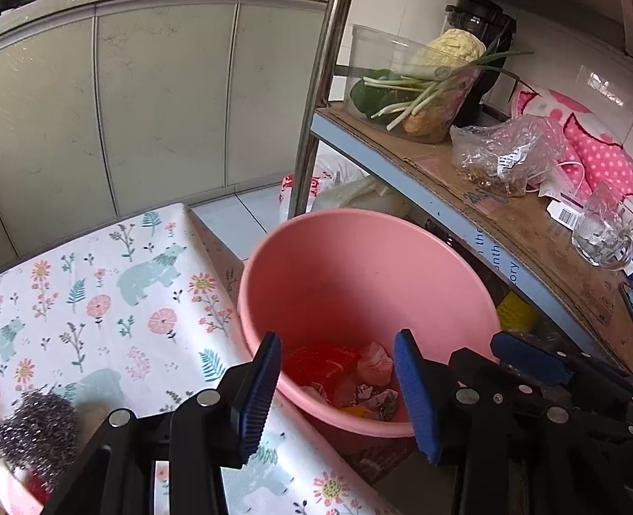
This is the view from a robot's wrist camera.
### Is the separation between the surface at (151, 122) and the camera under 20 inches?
no

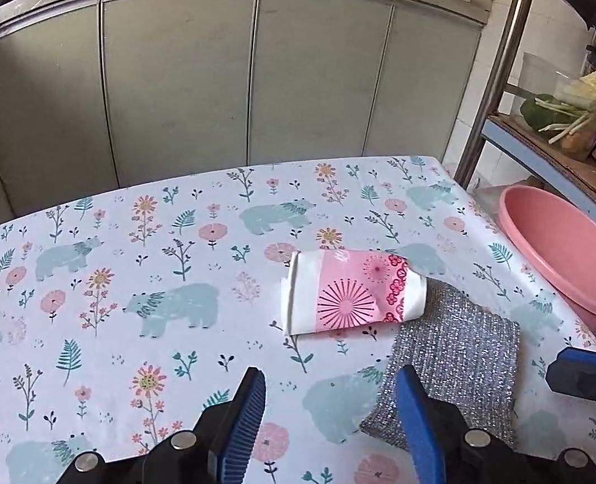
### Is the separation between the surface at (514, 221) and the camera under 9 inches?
no

